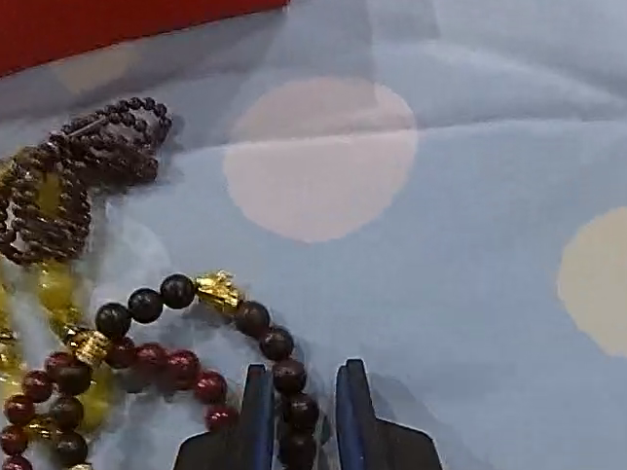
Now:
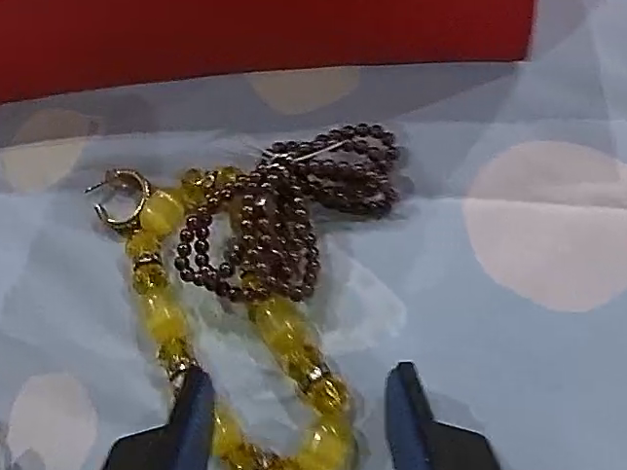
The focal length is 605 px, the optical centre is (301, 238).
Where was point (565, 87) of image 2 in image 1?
[330, 24]
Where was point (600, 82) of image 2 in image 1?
[368, 13]
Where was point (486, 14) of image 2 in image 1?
out of view
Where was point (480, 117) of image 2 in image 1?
[245, 67]
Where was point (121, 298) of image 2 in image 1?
out of view
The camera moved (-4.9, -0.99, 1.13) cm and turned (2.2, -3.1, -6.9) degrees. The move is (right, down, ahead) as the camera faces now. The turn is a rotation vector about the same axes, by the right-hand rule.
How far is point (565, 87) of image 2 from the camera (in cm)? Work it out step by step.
In image 1: (330, 24)
Lens distortion: too large to triangulate
Estimated depth ≈ 15.2 cm
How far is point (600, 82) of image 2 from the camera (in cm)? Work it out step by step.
In image 1: (368, 13)
Lens distortion: too large to triangulate
Estimated depth ≈ 15.0 cm
